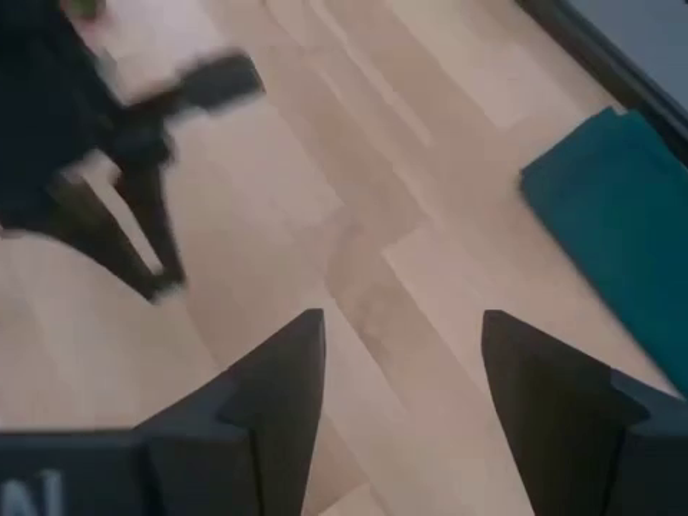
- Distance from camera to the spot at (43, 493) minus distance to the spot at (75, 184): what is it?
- Approximately -20.0 centimetres
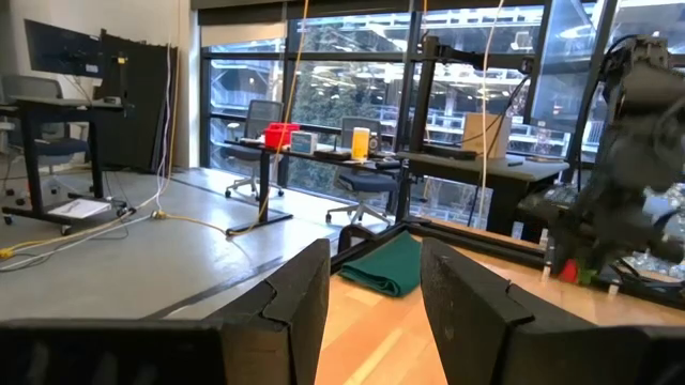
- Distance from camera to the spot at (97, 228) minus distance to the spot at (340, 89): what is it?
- Approximately -93.8 centimetres
